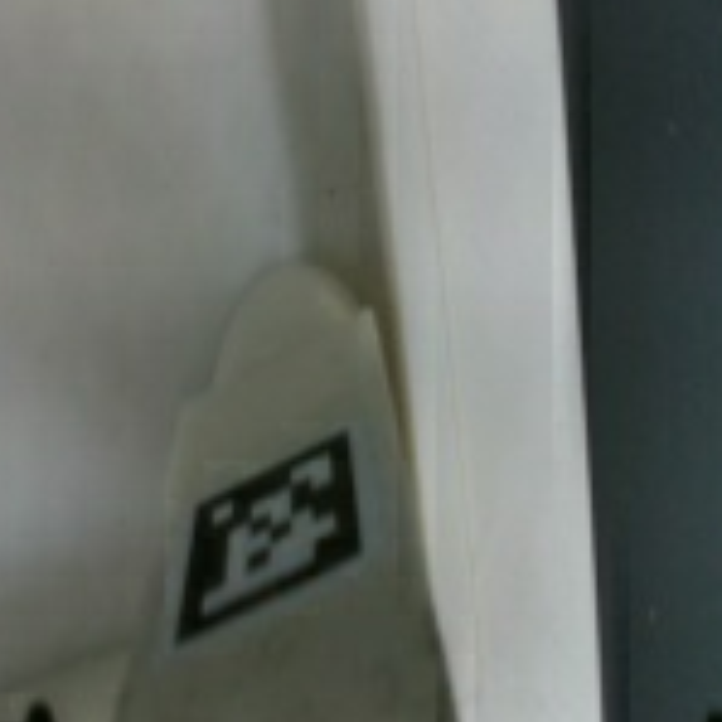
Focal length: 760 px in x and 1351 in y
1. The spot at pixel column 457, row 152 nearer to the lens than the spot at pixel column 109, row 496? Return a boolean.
true
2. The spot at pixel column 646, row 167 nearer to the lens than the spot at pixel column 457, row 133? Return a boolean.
false
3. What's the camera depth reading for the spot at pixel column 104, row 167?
5.4 inches
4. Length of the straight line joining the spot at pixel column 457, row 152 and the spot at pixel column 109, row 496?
3.1 inches
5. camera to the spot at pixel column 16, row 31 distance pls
5.2 inches
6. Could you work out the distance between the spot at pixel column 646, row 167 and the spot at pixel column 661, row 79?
0.4 inches
